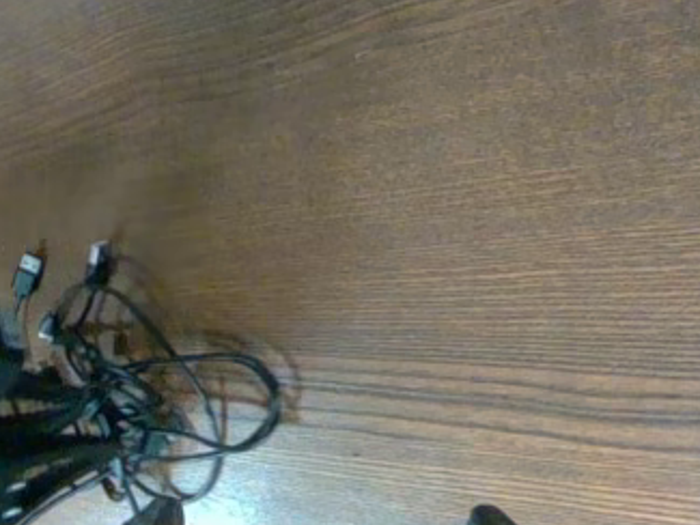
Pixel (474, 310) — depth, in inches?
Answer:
The depth is 11.6 in.
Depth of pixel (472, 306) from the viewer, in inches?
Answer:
Approximately 11.5 in.
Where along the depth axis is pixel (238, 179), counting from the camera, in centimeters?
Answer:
Close to 35.5 cm.
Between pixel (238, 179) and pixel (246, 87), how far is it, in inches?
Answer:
Looks like 1.8 in.
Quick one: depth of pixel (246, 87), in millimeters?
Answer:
Around 345 mm.
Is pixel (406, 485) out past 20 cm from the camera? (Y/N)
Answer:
Y
